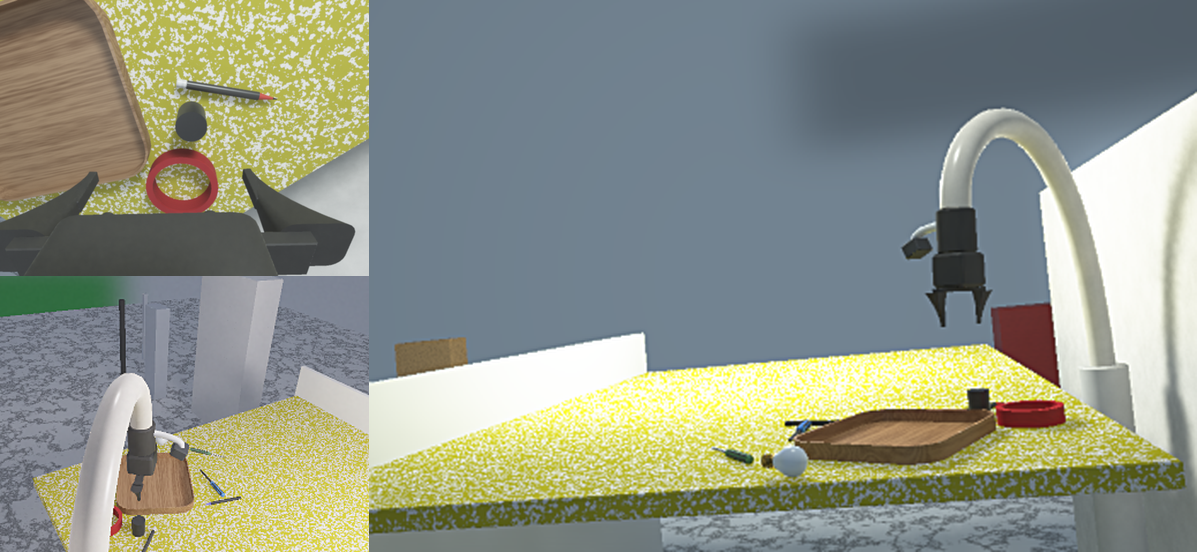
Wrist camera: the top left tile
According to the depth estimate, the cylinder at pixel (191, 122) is 0.227 m from the camera.
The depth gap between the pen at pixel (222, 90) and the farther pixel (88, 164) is 0.053 m.
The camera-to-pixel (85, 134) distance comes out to 0.280 m.
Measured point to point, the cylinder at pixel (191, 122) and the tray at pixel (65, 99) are 0.156 m apart.
